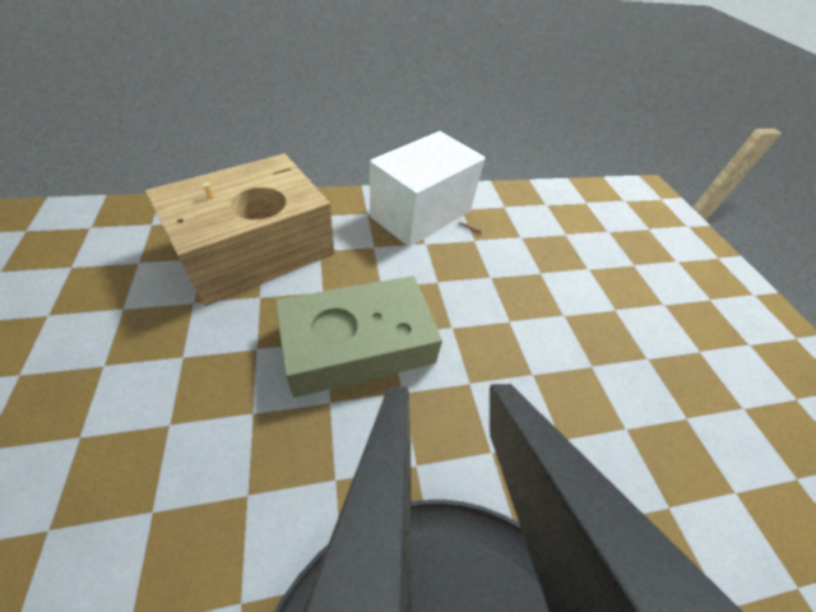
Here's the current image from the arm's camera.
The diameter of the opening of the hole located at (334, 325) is 4 cm.
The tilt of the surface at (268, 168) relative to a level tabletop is 1°.
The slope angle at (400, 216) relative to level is 90°.
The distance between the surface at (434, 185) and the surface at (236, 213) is 18 cm.
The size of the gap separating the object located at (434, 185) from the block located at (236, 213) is 6 cm.
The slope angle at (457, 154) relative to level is 0°.
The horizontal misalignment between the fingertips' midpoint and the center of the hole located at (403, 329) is 12 cm.
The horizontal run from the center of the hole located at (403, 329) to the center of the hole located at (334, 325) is 5 cm.
